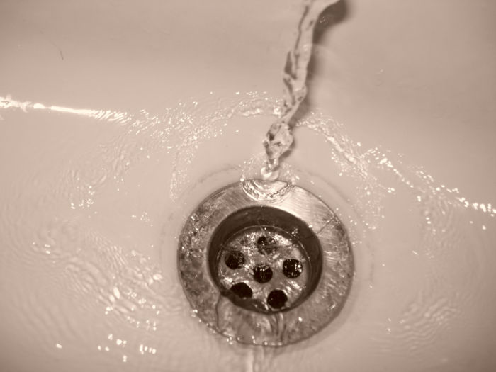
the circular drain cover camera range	27 cm.
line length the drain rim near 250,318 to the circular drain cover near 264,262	3 cm.
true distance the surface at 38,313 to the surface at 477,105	17 cm.
